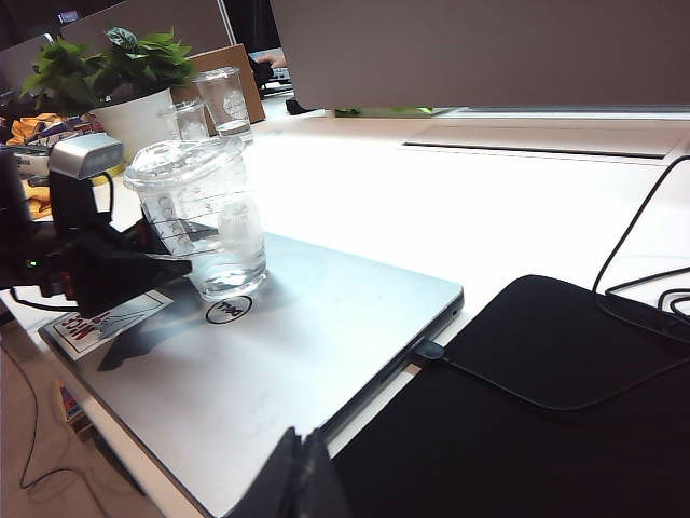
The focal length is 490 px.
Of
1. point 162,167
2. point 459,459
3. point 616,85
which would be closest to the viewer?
point 459,459

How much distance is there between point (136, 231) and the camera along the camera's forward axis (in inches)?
17.93

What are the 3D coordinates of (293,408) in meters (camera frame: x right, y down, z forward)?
(-0.034, 0.091, 0.295)

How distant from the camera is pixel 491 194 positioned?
551 millimetres

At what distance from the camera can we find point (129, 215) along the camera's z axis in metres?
0.760

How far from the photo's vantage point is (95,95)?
3.240 ft

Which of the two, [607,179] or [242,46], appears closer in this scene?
[607,179]

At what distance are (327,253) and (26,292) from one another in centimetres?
37.2

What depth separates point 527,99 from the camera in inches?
29.47

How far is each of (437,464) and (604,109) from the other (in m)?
0.642

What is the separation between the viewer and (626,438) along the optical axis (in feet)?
0.804

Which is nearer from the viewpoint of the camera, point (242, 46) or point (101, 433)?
point (101, 433)

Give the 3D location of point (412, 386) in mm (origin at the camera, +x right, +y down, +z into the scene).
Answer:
(38, 81, 305)

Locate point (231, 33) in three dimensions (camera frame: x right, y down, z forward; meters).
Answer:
(-0.309, -0.575, 1.269)

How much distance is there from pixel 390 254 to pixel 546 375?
21.5 cm

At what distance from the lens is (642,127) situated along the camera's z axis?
0.626 metres

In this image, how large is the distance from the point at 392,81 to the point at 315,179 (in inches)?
12.07

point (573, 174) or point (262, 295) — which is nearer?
point (262, 295)

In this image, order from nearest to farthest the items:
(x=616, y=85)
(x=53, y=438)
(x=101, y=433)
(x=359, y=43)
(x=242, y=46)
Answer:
(x=101, y=433) < (x=616, y=85) < (x=359, y=43) < (x=242, y=46) < (x=53, y=438)

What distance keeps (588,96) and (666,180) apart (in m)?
0.246

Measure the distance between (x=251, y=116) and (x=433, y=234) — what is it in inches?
31.74

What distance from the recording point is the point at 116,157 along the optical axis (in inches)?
16.61

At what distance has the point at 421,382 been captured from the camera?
1.007ft
